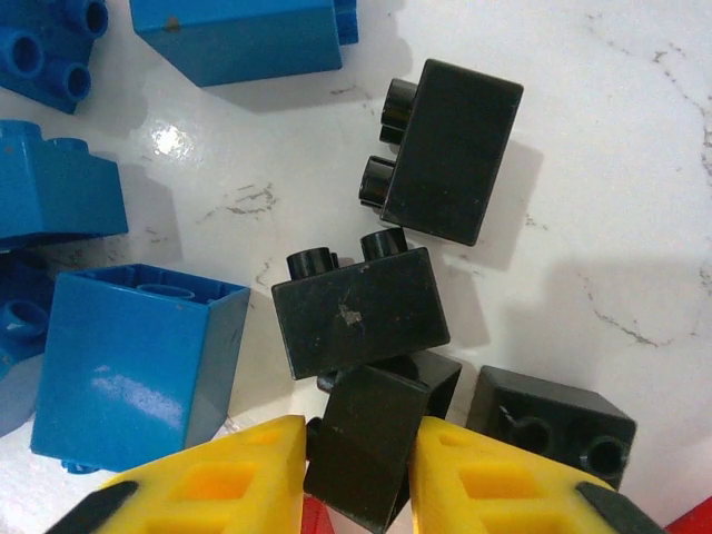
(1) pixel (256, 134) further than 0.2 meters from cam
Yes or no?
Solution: no
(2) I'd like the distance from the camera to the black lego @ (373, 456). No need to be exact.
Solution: approximately 0.08 meters
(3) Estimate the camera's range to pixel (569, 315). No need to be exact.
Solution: approximately 0.11 meters
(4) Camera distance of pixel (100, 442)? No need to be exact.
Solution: approximately 0.09 meters
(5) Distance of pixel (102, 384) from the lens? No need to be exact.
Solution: approximately 0.09 meters
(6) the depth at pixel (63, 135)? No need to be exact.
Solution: approximately 0.12 meters
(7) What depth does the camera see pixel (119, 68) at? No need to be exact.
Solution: approximately 0.11 meters
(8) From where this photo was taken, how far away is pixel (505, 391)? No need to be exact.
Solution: approximately 0.10 meters
